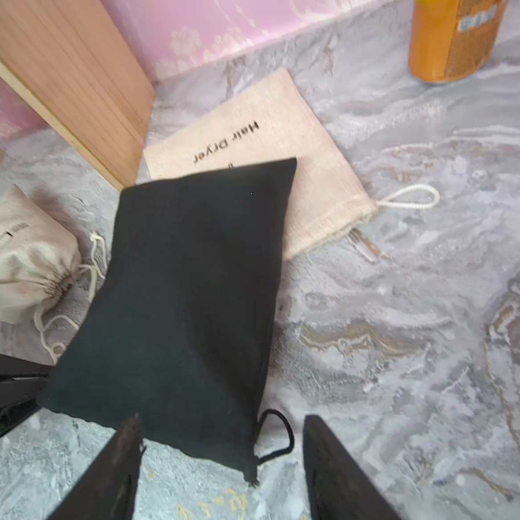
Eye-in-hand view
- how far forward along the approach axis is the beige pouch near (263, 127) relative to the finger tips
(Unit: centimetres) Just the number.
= 32.7
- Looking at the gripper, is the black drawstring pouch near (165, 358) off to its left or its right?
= left
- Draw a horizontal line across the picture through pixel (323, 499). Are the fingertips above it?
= yes
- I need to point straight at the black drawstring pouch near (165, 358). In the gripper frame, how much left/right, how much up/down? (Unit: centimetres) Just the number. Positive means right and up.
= (-4.0, -7.0)
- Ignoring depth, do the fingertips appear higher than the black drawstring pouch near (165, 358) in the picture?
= no
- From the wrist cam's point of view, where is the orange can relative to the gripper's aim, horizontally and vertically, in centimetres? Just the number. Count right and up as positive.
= (18.9, 13.6)
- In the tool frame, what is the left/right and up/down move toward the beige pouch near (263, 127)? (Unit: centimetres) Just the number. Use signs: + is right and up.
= (5.1, 6.2)
